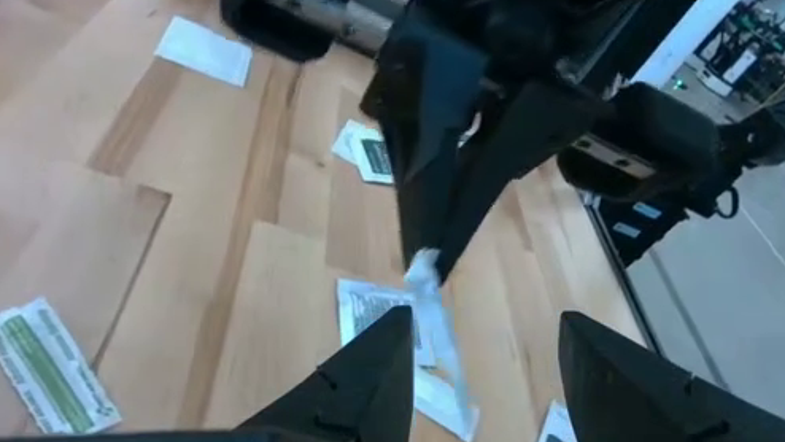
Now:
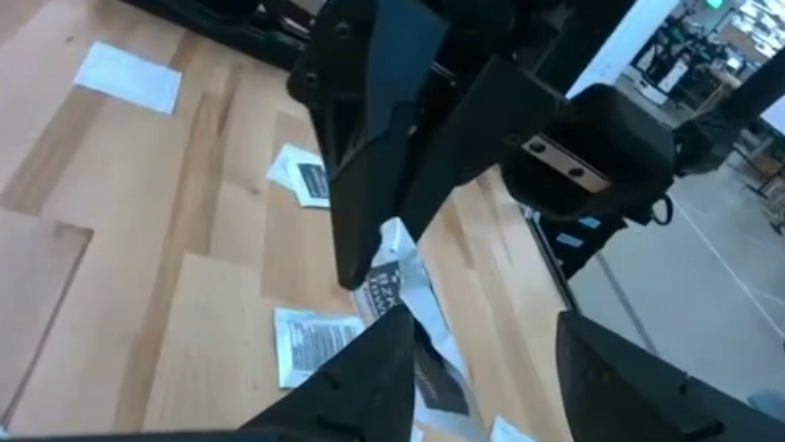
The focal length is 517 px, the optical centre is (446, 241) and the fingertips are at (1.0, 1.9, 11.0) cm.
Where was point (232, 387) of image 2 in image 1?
[297, 351]
